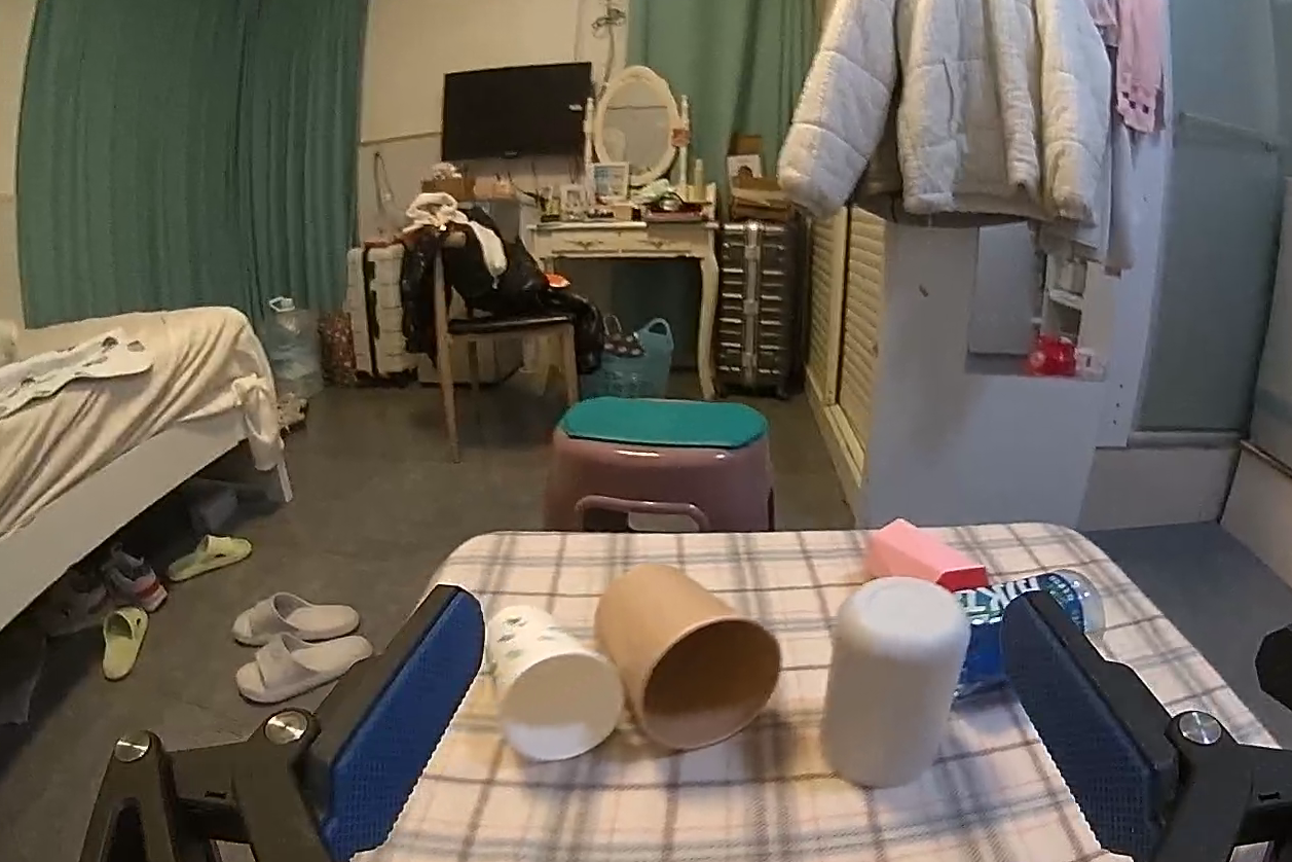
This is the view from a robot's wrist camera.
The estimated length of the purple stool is thirteen inches.
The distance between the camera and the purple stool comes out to thirty-four inches.
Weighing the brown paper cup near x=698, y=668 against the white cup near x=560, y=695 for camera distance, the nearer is the white cup.
